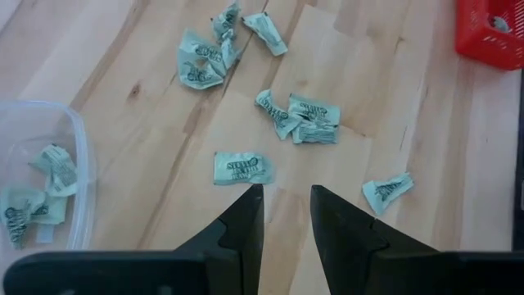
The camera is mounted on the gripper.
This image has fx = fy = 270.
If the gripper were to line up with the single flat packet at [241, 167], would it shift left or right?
left
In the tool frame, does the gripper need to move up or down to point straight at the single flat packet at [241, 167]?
down
